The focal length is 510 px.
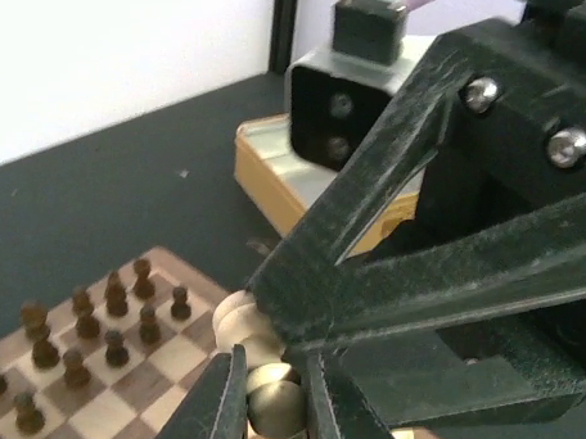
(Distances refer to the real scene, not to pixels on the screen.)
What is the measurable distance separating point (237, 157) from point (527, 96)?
47.2 centimetres

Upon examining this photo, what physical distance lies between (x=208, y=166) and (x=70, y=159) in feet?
0.53

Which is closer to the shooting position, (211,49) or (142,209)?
(142,209)

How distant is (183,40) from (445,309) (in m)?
0.70

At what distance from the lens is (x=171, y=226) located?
0.49 metres

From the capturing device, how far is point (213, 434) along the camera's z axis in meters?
0.06

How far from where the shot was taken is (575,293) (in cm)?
9.0

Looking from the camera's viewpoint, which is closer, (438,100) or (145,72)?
(438,100)

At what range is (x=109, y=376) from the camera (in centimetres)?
33.0

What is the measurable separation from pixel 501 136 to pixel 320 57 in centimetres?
8.3

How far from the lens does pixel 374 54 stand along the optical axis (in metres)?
0.17

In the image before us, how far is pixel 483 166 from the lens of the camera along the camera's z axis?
11.3cm

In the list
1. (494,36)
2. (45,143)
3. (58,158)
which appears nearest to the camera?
(494,36)

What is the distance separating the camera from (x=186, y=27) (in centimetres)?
70.5

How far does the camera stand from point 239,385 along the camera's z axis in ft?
0.25

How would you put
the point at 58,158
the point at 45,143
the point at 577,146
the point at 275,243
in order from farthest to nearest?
the point at 45,143 > the point at 58,158 > the point at 275,243 > the point at 577,146

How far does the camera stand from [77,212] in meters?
0.50

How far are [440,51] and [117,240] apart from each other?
0.41 m

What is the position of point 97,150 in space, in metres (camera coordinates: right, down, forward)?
(-0.235, -0.082, 0.592)

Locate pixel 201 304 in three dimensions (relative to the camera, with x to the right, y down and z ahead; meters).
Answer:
(-0.071, 0.065, 0.387)

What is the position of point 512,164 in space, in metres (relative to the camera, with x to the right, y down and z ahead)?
(0.046, -0.012, 0.107)

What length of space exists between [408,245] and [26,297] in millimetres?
360
